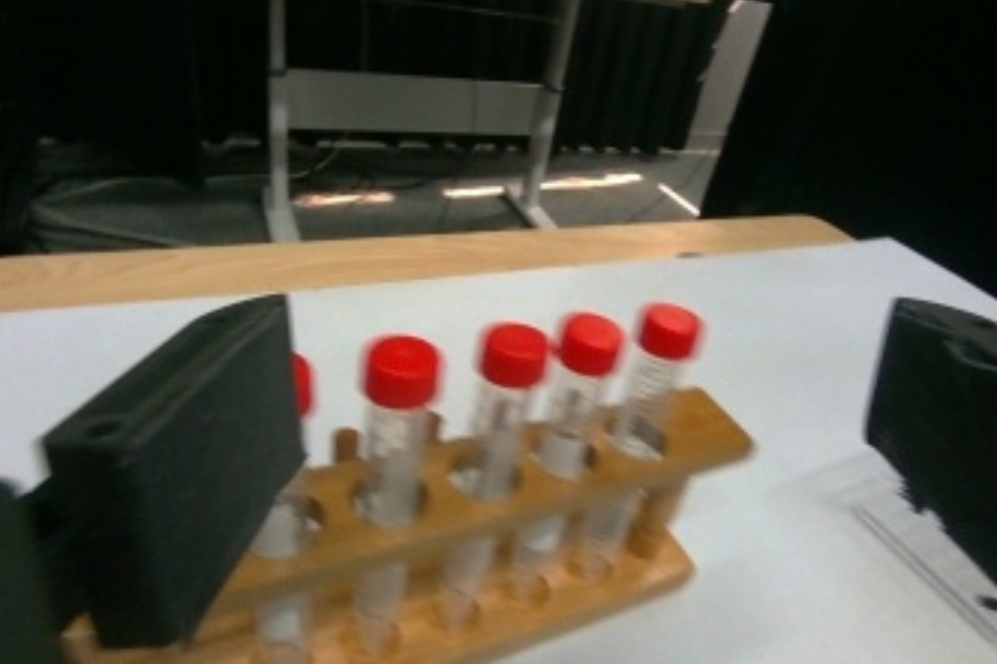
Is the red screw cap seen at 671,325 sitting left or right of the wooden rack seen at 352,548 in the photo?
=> Right
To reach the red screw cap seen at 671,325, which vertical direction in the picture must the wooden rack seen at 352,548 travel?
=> Up
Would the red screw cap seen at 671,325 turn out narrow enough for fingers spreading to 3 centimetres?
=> Yes
